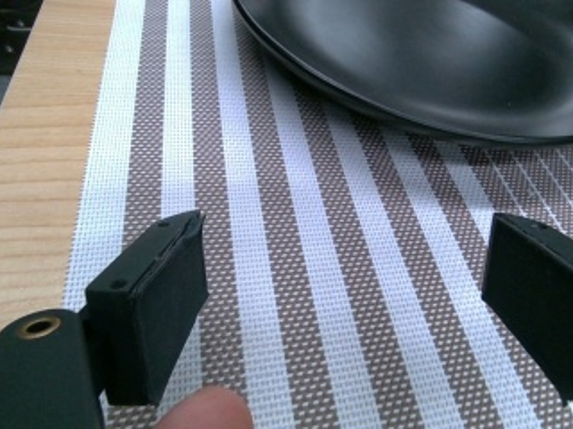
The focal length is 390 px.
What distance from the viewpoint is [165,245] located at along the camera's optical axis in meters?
0.077

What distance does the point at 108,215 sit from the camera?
0.132 metres

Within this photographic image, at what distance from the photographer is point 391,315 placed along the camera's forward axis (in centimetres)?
11.9

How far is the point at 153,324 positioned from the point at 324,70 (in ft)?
0.464

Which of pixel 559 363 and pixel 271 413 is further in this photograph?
pixel 271 413

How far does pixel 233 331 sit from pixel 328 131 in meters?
0.093

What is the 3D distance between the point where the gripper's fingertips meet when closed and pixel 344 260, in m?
0.018

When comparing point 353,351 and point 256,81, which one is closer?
point 353,351

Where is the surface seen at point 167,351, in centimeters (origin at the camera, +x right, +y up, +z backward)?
(-2.2, -2.6, -7.4)

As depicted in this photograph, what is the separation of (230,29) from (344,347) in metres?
0.168

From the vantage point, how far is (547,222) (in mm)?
146

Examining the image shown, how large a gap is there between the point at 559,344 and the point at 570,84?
17.6 cm

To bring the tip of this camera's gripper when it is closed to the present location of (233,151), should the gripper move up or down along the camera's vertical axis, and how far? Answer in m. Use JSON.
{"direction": "up", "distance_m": 0.032}

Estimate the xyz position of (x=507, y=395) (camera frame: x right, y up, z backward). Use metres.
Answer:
(0.064, -0.052, -0.107)

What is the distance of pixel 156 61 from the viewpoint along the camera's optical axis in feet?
0.595

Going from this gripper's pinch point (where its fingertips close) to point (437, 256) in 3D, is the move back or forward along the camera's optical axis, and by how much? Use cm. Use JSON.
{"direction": "forward", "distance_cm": 2.0}

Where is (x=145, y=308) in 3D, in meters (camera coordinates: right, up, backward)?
(-0.023, -0.016, -0.066)

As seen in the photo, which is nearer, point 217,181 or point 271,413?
point 271,413

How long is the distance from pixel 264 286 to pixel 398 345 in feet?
0.145

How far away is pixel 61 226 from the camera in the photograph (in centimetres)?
12.8

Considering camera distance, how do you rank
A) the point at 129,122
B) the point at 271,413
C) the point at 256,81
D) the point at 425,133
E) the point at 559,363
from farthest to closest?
the point at 256,81, the point at 129,122, the point at 425,133, the point at 271,413, the point at 559,363

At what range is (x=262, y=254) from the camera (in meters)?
0.128

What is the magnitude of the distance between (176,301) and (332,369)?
0.174ft

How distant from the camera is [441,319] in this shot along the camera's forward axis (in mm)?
120

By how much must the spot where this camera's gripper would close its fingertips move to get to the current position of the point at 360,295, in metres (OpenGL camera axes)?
(0.007, -0.018, -0.009)

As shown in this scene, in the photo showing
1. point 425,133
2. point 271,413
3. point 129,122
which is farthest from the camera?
point 129,122

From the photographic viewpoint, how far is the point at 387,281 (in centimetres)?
12.6
